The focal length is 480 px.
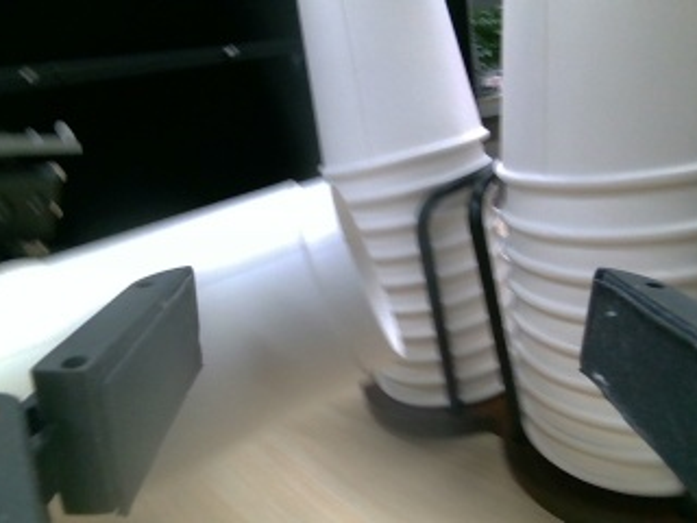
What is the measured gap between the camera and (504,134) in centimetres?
17.4

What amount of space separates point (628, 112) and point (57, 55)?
1.263 metres

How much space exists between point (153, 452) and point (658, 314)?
86 millimetres

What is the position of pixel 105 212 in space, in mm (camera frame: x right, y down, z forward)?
(-604, -122, 1173)

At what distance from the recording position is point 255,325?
117mm

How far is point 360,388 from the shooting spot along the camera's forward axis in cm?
30.4

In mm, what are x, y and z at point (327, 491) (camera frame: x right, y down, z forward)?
(-10, 111, 227)

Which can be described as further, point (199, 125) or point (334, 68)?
point (199, 125)

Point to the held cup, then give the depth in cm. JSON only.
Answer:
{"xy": [216, 286], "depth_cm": 11.6}

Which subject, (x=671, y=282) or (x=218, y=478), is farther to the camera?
(x=218, y=478)

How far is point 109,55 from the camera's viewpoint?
1139mm

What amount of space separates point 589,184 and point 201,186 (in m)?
1.287

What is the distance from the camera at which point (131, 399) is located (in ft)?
0.230

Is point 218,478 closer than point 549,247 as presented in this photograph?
No

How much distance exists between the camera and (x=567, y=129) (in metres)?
0.145

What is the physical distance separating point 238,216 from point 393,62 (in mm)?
121

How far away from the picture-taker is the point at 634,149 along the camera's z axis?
13.5 cm

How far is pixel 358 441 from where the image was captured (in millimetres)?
257
